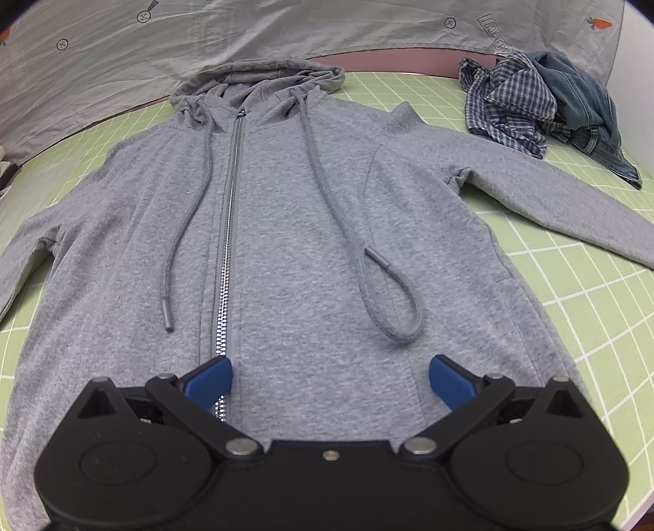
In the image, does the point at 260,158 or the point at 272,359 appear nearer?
the point at 272,359

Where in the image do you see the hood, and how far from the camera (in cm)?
(261, 75), 39.2 cm

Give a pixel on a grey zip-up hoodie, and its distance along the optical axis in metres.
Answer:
(286, 228), 0.209 metres

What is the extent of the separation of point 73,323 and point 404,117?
1.212ft

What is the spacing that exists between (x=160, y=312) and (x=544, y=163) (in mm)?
415

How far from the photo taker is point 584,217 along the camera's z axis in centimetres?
23.6

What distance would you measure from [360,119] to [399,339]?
0.24 meters

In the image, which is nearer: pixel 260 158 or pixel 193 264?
pixel 193 264

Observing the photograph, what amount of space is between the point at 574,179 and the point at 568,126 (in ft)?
0.42

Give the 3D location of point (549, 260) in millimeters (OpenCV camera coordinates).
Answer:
(176, -18, 202)

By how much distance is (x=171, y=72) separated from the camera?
397 millimetres

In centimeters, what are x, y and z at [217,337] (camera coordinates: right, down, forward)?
(-6.4, 3.0, 15.7)

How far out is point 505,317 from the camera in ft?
0.52

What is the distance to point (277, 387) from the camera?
0.14 meters

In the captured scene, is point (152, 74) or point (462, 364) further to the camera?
point (152, 74)

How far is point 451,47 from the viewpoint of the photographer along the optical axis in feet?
1.48

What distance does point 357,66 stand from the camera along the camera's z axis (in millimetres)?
459

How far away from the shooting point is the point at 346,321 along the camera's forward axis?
165mm

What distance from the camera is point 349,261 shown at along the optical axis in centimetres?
18.9
